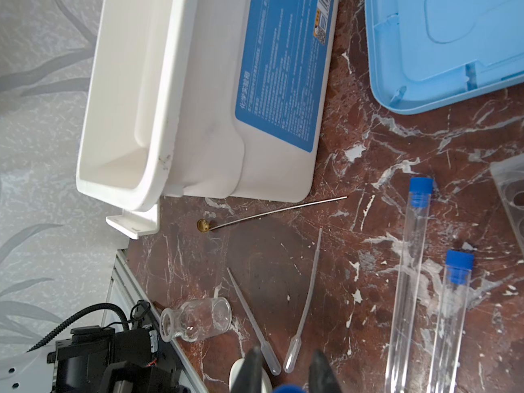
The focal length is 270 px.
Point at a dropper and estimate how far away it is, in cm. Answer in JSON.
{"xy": [296, 343], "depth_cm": 28.1}
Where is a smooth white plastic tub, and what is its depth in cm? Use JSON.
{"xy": [166, 141], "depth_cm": 15.2}
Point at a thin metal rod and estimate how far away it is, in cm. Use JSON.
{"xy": [301, 205], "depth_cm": 29.5}
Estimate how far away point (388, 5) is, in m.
0.245
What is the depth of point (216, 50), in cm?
18.1
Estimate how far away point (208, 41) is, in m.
0.174
